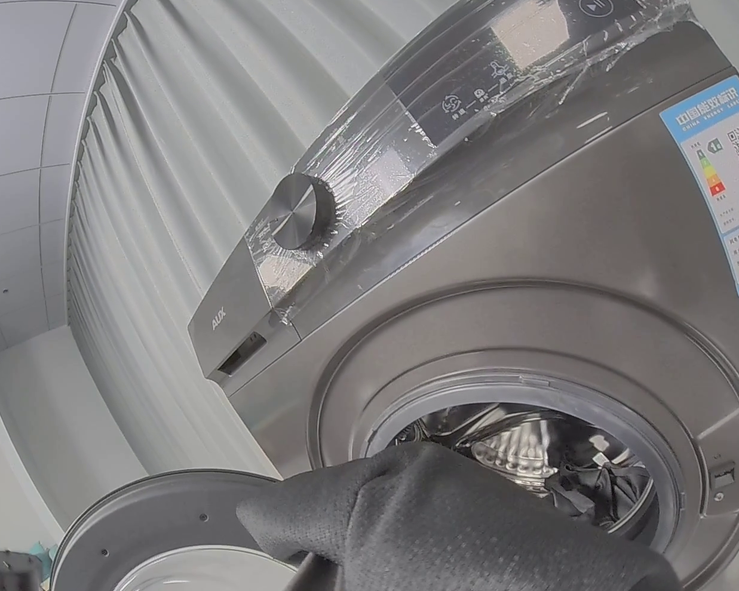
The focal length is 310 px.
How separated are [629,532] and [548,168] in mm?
370

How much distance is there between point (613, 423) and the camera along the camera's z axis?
16.4 centimetres

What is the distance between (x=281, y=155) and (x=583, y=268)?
90.5cm

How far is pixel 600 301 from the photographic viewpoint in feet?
0.531

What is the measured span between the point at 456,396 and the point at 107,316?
9.324 feet

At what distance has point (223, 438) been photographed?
4.826 feet

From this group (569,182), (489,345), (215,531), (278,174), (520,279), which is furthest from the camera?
(278,174)

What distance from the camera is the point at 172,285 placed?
1327 mm

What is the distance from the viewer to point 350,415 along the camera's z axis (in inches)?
11.65

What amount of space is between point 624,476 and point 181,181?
1567mm

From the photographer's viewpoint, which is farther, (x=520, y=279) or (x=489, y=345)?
(x=489, y=345)

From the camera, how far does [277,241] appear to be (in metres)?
0.247

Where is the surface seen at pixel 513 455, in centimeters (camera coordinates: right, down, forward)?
(29.3, 31.1, 53.2)

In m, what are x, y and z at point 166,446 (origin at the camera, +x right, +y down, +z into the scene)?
(-1.703, 1.182, 2.075)

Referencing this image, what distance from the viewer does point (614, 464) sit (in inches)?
15.11

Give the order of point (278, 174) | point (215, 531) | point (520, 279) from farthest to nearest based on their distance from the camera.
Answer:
point (278, 174), point (215, 531), point (520, 279)

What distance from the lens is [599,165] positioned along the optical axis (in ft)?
0.467

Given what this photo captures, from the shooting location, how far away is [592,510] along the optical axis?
0.288 meters

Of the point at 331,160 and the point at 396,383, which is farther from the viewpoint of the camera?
the point at 396,383

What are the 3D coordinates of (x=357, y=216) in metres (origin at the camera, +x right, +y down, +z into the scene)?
(-0.008, -0.054, 0.214)

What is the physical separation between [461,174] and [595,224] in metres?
0.081

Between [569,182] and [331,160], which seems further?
[331,160]

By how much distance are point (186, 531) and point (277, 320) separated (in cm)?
25.3
